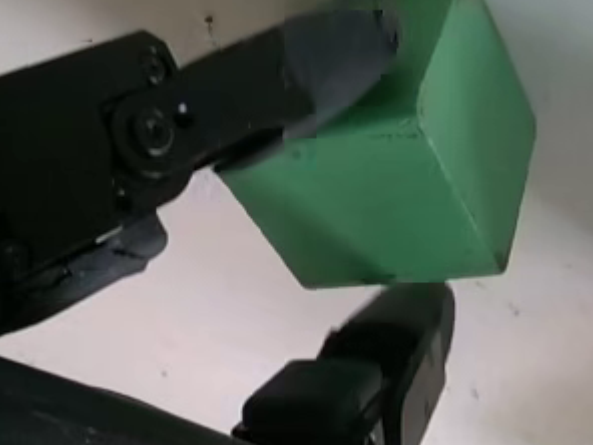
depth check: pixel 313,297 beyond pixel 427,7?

yes

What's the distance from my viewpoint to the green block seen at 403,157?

14.2 cm

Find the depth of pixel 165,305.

32.3 cm

